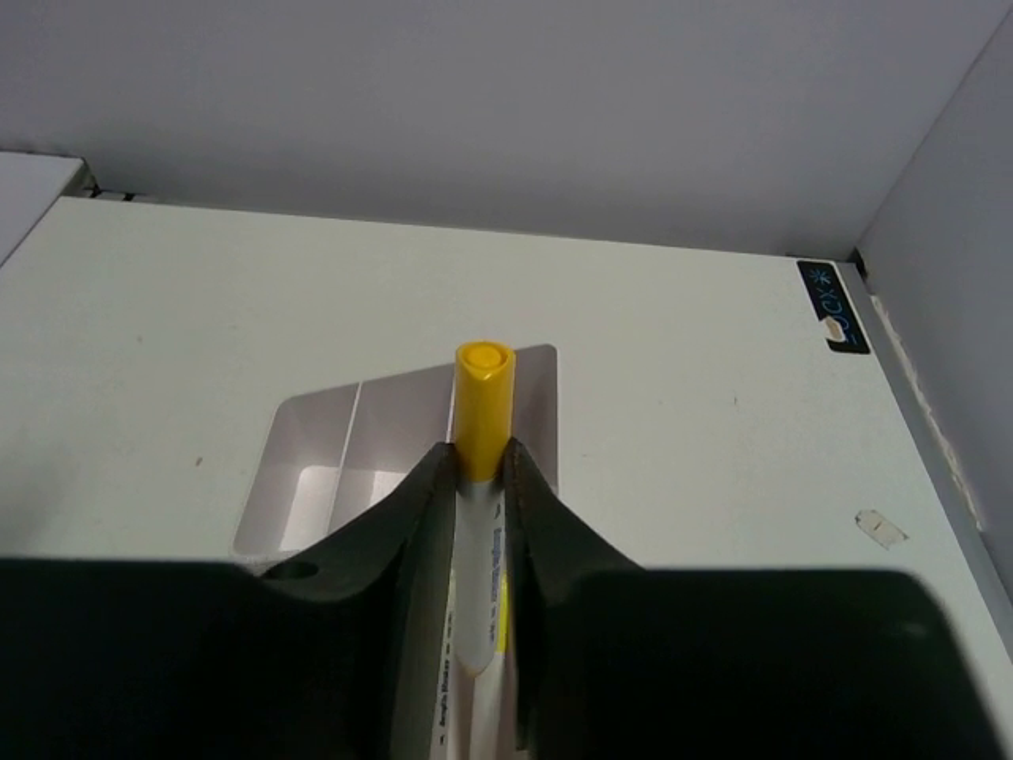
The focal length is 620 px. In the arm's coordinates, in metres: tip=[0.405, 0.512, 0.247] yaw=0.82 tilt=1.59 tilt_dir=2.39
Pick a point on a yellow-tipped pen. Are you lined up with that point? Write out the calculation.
Yellow-tipped pen: pixel (483, 380)
Going straight down, the gripper lands at: (480, 458)
Error right in the picture ~ -0.002 m
Error up in the picture ~ -0.001 m
Picture right, in the arm's axes = (cos(yaw), sin(yaw)) = (cos(0.82), sin(0.82)) = (0.682, 0.731)
Picture up, in the arm's axes = (-sin(yaw), cos(yaw)) = (-0.731, 0.682)
Move = error right * picture right + error up * picture up = -0.002 * (0.682, 0.731) + (-0.001) * (-0.731, 0.682) = (-0.001, -0.002) m
Target = tip + move = (0.405, 0.512) + (-0.001, -0.002) = (0.404, 0.510) m
Length of the move = sqrt((-0.001)**2 + (-0.002)**2) = 0.002 m
Lined up (within 0.02 m)? 0.002 < 0.02, so yes
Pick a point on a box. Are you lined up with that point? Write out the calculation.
Box: pixel (317, 459)
Going straight down, the gripper lands at: (480, 458)
Error right in the picture ~ -0.090 m
Error up in the picture ~ 0.129 m
Picture right, in the arm's axes = (cos(yaw), sin(yaw)) = (cos(0.82), sin(0.82)) = (0.682, 0.731)
Picture up, in the arm's axes = (-sin(yaw), cos(yaw)) = (-0.731, 0.682)
Move = error right * picture right + error up * picture up = -0.090 * (0.682, 0.731) + 0.129 * (-0.731, 0.682) = (-0.156, 0.022) m
Target = tip + move = (0.405, 0.512) + (-0.156, 0.022) = (0.249, 0.534) m
Length of the move = sqrt((-0.156)**2 + 0.022**2) = 0.158 m
Lined up (within 0.02 m)? 0.158 >= 0.02, so no
